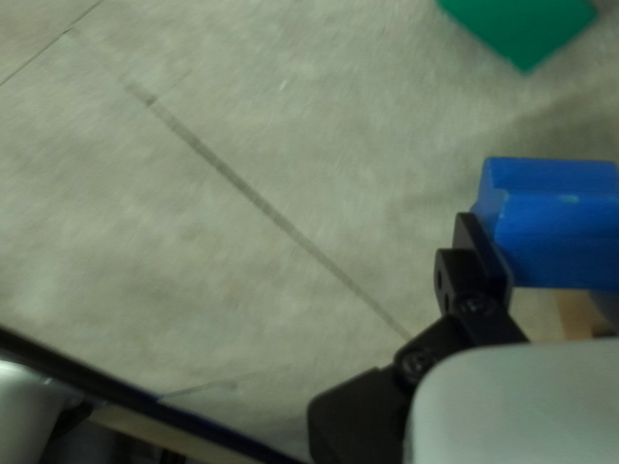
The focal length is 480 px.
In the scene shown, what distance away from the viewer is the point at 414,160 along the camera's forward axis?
0.760 feet

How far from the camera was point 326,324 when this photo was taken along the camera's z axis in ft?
1.224

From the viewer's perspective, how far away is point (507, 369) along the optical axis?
74 millimetres

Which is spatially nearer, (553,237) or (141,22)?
(553,237)

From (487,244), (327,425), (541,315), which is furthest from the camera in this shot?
(541,315)

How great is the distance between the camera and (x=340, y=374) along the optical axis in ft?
1.463

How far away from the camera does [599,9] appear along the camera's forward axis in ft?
0.537

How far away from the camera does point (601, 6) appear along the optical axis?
16.3cm

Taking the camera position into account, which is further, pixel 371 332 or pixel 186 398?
pixel 186 398

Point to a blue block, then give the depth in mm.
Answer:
[569, 242], 133 mm

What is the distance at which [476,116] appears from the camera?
20.7cm

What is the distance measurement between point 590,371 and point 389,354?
0.342m

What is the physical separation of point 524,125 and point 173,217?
0.198 meters

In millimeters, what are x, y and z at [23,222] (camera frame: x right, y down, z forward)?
(-176, -6, 313)

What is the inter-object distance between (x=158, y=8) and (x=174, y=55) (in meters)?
0.020

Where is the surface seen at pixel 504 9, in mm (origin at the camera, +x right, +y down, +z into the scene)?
(56, -64, 133)

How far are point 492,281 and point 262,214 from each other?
0.179 meters

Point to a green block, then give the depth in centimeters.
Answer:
[520, 18], 13.4 centimeters

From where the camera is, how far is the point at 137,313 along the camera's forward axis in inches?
15.47
